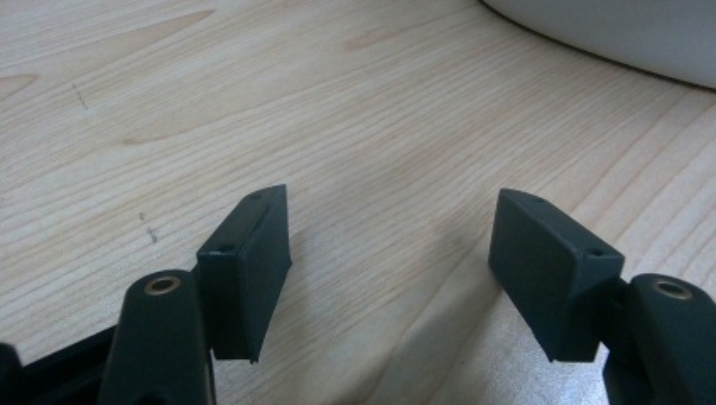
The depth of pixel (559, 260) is 6.9 centimeters.
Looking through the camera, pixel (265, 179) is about 12.1 centimeters away.
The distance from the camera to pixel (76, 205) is 11.4 centimeters.
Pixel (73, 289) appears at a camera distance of 10.2 centimeters.
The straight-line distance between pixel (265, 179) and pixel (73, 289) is 6.2 centimeters.
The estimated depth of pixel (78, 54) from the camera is 14.6 centimeters.
